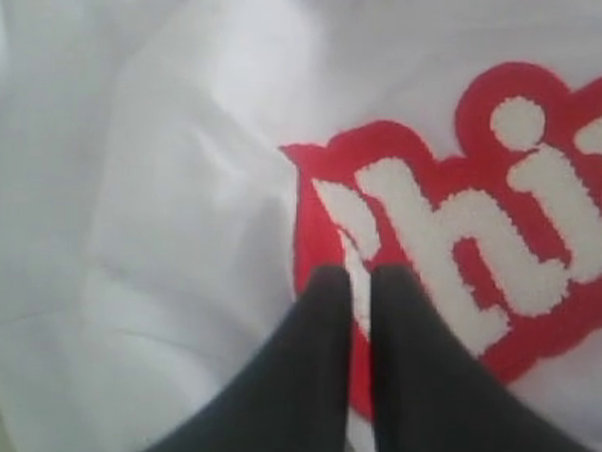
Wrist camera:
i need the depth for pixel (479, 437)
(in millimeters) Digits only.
76
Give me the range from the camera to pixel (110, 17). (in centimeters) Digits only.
23.6
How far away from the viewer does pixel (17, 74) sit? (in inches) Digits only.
9.4
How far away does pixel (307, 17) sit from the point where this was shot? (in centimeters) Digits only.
23.6
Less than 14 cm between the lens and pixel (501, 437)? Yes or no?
yes
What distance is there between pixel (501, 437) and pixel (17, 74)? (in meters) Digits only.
0.205
